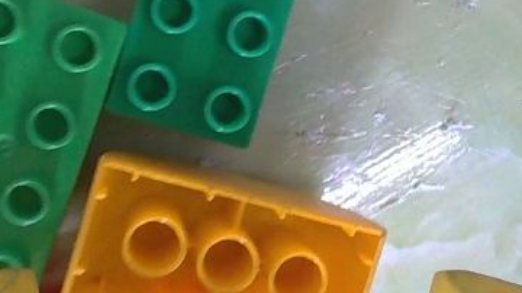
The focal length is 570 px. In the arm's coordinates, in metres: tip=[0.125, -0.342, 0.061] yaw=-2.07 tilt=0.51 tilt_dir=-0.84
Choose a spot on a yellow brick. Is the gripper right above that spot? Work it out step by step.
Yellow brick: at (226, 218)
Spot straight below the gripper: (210, 219)
Offset right in the image ≈ 0.004 m
Offset up in the image ≈ 0.000 m
Image right, in the arm's axes = (cos(yaw), sin(yaw)) = (cos(-2.07), sin(-2.07)) = (-0.479, -0.878)
Image up, in the arm's axes = (-sin(yaw), cos(yaw)) = (0.878, -0.479)
Move = offset right × image right + offset up × image up = 0.004 × (-0.479, -0.878) + 0.000 × (0.878, -0.479) = (-0.002, -0.004) m
Goal = tip + move = (0.125, -0.342) + (-0.002, -0.004) = (0.123, -0.346) m
Distance to move = √((-0.002)² + (-0.004)²) = 0.004 m
Lined up (within 0.02 m)? 0.004 < 0.02, so yes
